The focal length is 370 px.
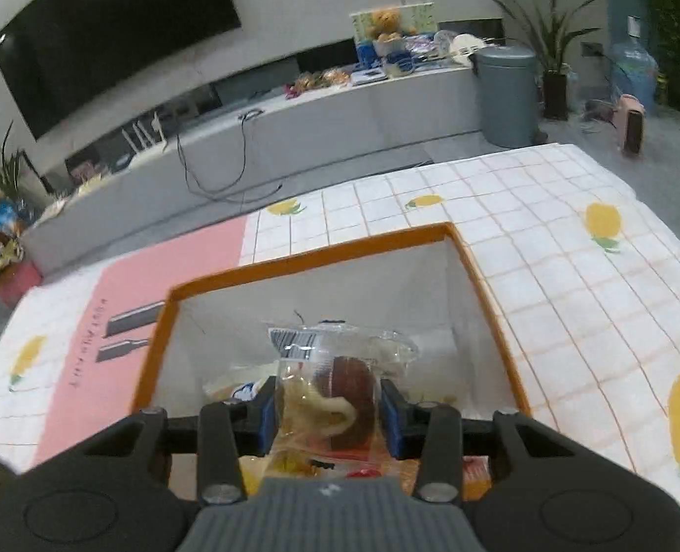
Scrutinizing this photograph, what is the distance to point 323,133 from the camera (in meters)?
1.418

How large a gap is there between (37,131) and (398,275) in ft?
6.549

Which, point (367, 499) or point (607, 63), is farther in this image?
point (607, 63)

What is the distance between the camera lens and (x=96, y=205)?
145.2cm

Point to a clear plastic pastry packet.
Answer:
[332, 387]

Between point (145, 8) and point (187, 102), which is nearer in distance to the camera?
point (145, 8)

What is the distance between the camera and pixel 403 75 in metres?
1.311

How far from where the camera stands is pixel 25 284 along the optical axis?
1.512 meters

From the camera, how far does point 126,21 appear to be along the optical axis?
1.083 meters

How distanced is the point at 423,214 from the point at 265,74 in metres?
1.412

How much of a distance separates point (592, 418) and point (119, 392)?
456mm

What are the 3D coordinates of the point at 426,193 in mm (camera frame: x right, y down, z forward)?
(113, -109, 468)

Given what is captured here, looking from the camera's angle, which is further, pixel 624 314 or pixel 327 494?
pixel 624 314

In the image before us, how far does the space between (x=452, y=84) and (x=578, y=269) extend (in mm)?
1275

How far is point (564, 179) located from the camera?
1.400ft

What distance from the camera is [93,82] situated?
1.224 metres

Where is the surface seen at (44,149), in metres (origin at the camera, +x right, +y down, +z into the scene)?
(-1.582, -0.722, 1.435)

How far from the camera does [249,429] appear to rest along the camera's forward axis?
0.092 m

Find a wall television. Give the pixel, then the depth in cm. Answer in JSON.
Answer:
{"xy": [110, 37], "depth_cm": 111.1}
